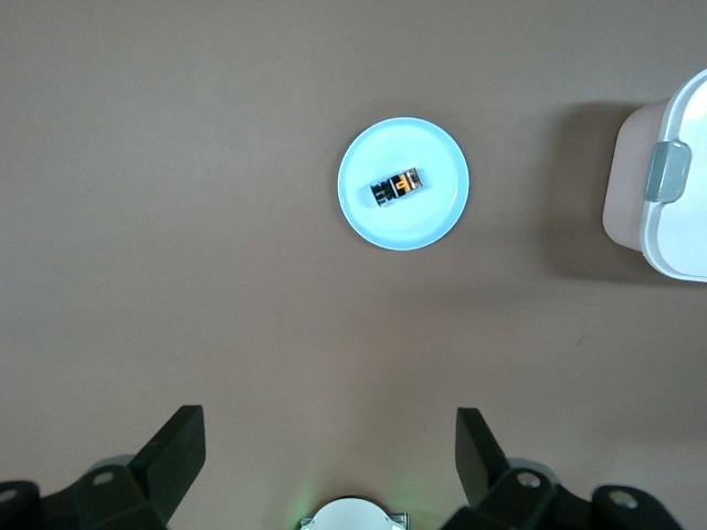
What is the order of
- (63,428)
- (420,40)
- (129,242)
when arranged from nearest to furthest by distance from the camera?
(420,40), (129,242), (63,428)

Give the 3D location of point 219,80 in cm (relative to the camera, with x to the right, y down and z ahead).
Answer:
(-19.3, -26.6, 59.6)

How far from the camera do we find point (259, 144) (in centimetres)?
61.4

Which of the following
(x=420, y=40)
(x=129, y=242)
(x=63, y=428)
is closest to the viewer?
(x=420, y=40)

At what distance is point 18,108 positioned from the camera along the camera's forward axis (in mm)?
605

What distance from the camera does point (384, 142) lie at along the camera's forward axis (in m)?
0.608

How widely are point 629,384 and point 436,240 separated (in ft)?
1.324

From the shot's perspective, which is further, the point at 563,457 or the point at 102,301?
the point at 563,457

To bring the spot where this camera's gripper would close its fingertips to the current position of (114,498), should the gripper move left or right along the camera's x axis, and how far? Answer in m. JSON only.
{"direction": "left", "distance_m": 0.045}

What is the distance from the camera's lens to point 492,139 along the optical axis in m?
0.611

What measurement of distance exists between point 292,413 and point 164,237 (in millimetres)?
344

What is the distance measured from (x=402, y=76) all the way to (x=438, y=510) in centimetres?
70.8

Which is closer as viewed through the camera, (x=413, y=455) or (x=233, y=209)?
(x=233, y=209)

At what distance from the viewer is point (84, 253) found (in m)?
0.648

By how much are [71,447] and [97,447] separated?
4.5 cm

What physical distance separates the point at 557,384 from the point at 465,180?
14.40 inches

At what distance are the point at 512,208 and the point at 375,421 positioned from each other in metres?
0.402

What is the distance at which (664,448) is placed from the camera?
712 mm

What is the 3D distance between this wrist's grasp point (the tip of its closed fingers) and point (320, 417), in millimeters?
571

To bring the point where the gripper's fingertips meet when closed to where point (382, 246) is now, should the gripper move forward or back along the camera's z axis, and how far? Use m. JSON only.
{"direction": "forward", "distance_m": 0.479}

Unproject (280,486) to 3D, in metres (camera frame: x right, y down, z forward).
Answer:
(-0.132, 0.372, 0.731)

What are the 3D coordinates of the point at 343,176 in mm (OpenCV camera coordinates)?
(-20, -134, 611)

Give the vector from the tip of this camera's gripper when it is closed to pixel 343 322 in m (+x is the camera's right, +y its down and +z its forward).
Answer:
(-0.012, 0.021, 0.505)

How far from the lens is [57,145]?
0.615 m

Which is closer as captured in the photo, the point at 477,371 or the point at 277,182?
the point at 277,182

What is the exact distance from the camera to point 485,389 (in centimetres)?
69.1

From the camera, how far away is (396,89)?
1.962 feet
